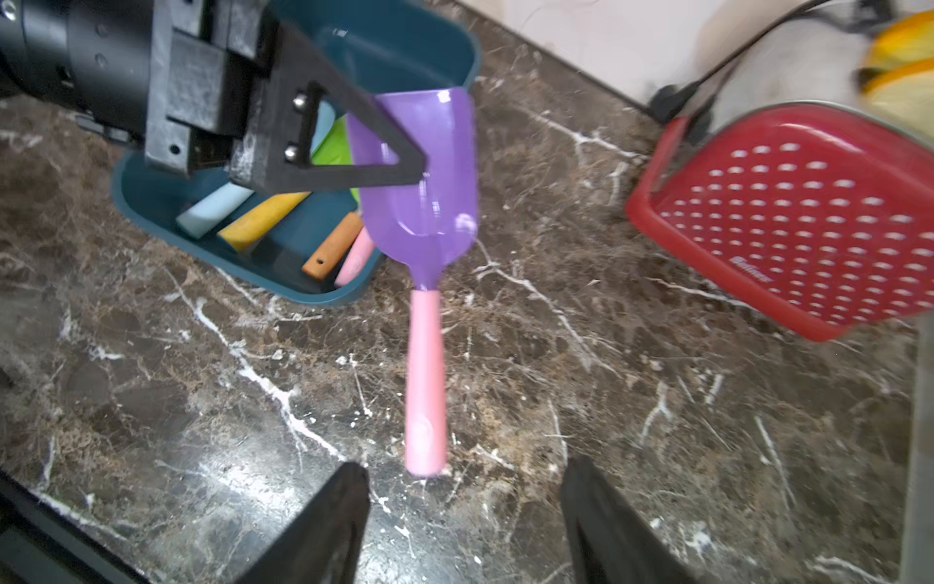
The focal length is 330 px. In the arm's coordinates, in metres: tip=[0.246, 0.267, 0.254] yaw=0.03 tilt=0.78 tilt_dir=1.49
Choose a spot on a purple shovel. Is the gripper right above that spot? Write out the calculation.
Purple shovel: pixel (420, 220)
Where the gripper would land: (449, 440)
Gap right in the picture ~ -0.022 m
Gap up in the picture ~ 0.113 m
Picture right, in the arm's axes = (cos(yaw), sin(yaw)) = (cos(0.03), sin(0.03)) = (1.000, 0.030)
Picture up, in the arm's axes = (-sin(yaw), cos(yaw)) = (-0.030, 1.000)
Move = gap right * picture right + gap up * picture up = -0.022 * (1.000, 0.030) + 0.113 * (-0.030, 1.000) = (-0.025, 0.112) m
Goal = tip + move = (0.246, 0.267) + (-0.025, 0.112) = (0.221, 0.379) m
Length of the move = sqrt((-0.025)**2 + 0.112**2) = 0.115 m
Lined up (within 0.02 m)? 0.115 >= 0.02, so no
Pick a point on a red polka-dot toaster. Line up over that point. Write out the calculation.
Red polka-dot toaster: pixel (796, 209)
Where the gripper would land: (449, 440)
Gap right in the picture ~ 0.305 m
Gap up in the picture ~ 0.175 m
Picture right, in the arm's axes = (cos(yaw), sin(yaw)) = (cos(0.03), sin(0.03)) = (1.000, 0.030)
Picture up, in the arm's axes = (-sin(yaw), cos(yaw)) = (-0.030, 1.000)
Move = gap right * picture right + gap up * picture up = 0.305 * (1.000, 0.030) + 0.175 * (-0.030, 1.000) = (0.300, 0.184) m
Goal = tip + move = (0.246, 0.267) + (0.300, 0.184) = (0.546, 0.451) m
Length of the move = sqrt(0.300**2 + 0.184**2) = 0.352 m
Already lined up (within 0.02 m)? 0.352 >= 0.02, so no
